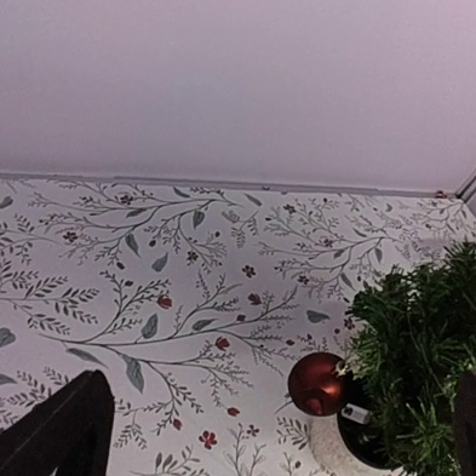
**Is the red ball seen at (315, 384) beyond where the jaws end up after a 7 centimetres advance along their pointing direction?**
Yes

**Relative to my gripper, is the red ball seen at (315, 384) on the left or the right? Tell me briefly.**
I'm going with right.

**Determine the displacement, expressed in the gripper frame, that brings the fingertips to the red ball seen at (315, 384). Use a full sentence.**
Go 2.3 centimetres to the right, 14.4 centimetres down and 11.7 centimetres forward.

